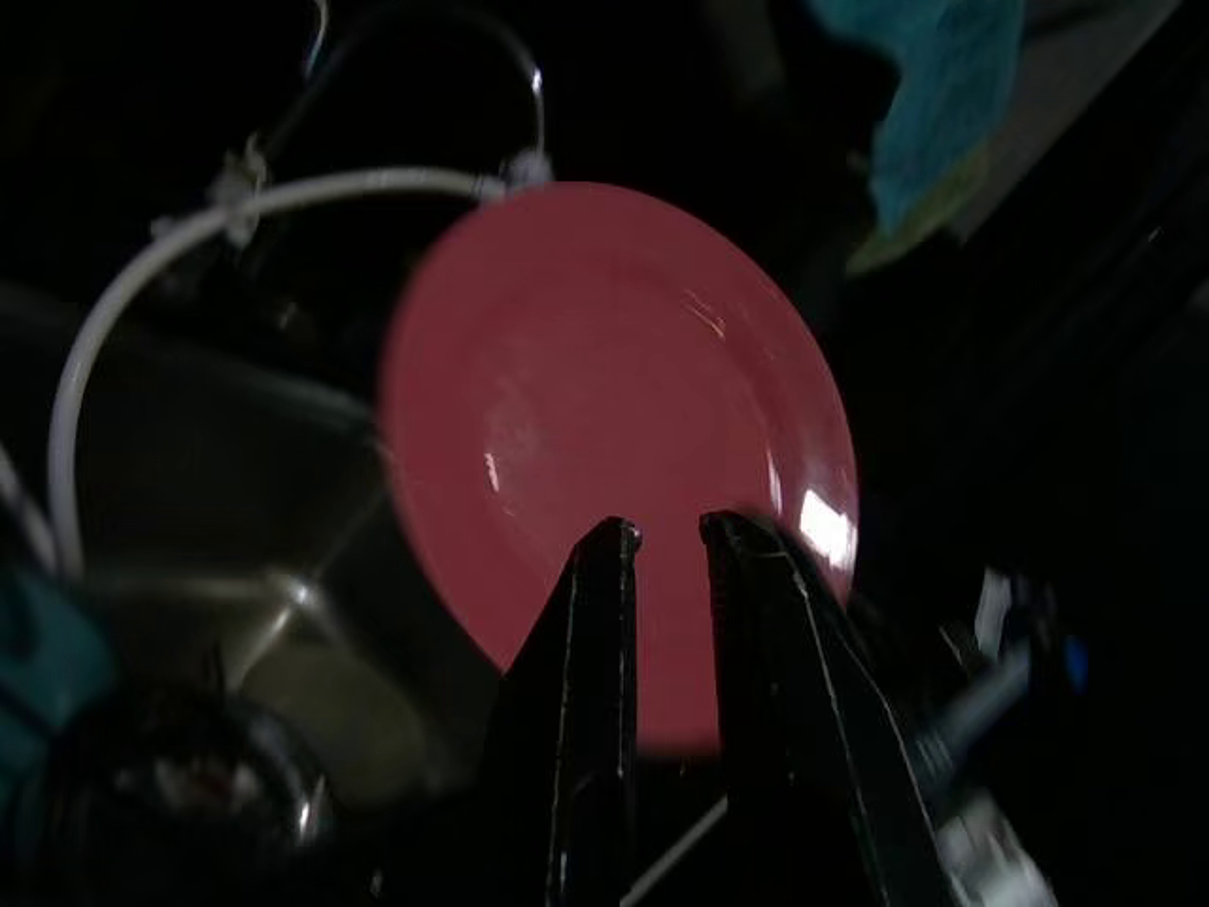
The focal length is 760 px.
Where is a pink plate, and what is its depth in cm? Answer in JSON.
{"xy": [594, 363], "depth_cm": 25.8}
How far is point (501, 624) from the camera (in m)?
0.22
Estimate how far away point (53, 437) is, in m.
0.36
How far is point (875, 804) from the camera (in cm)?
6.1
